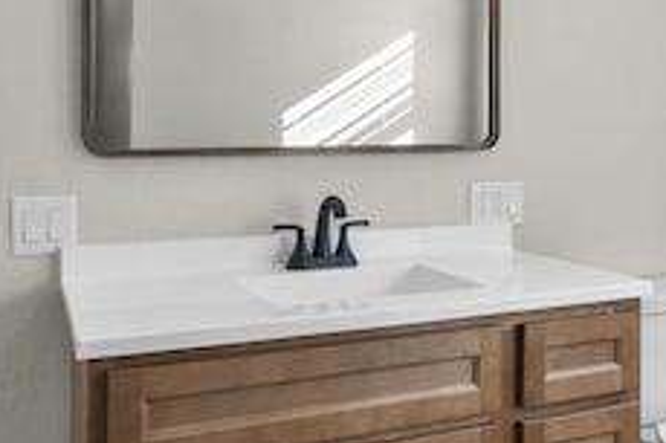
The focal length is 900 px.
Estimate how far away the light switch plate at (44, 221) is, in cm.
189.1
